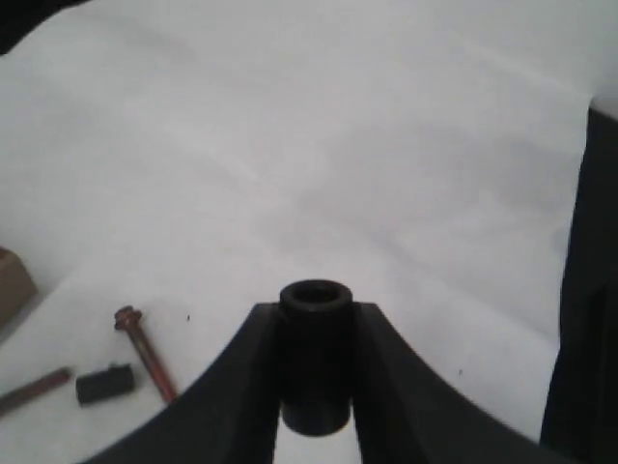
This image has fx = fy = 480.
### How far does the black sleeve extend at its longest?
It measures roughly 3.5 centimetres.

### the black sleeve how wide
It measures about 1.5 centimetres.

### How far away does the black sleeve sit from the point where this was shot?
10.4 centimetres or so.

